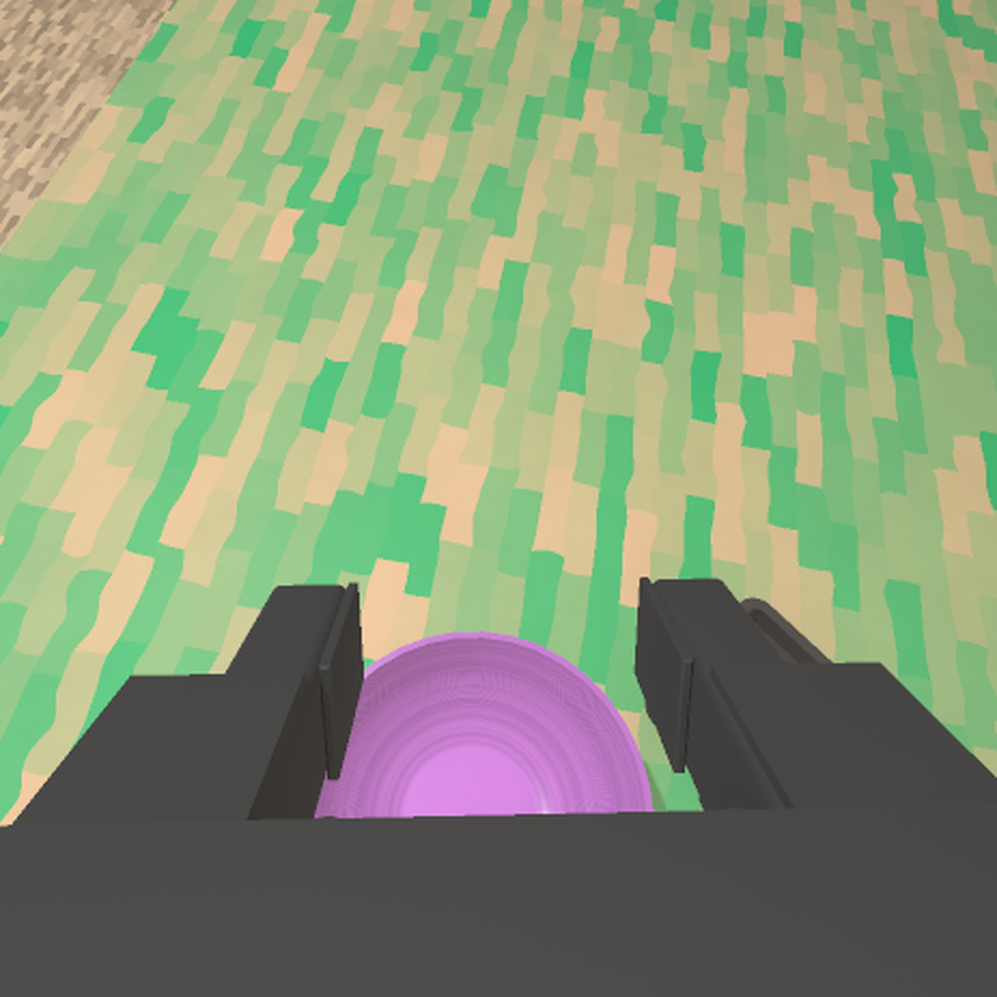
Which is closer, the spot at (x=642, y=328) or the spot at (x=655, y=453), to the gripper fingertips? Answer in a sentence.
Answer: The spot at (x=655, y=453) is the closer one.
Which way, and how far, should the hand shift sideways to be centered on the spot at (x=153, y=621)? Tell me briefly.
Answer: Roughly 6.5 inches to the left for the spot at (x=153, y=621).
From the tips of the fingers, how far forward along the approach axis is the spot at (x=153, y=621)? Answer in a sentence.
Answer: It's 8.8 inches.
